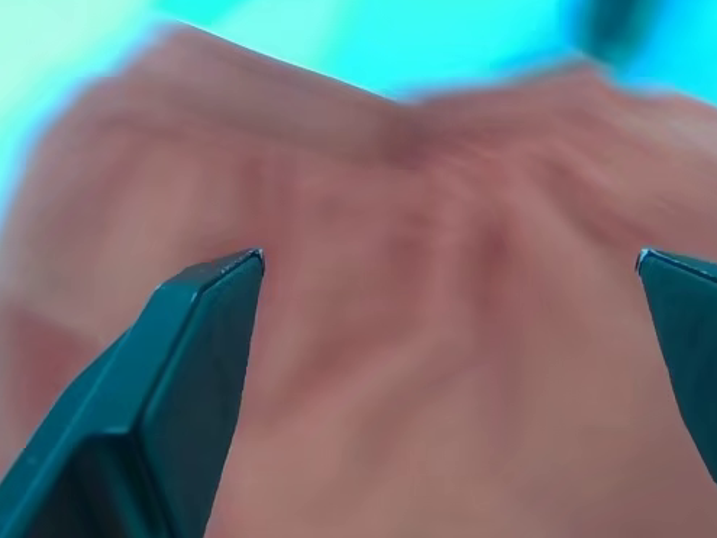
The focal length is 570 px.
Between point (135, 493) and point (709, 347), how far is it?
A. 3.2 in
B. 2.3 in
A.
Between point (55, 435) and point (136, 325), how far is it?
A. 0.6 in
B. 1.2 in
A.
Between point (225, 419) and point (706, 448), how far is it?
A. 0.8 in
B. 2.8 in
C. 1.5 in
B.
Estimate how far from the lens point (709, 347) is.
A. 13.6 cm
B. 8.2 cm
B.
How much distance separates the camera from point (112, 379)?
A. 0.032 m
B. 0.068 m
B.
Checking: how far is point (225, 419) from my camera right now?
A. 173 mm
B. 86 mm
B.
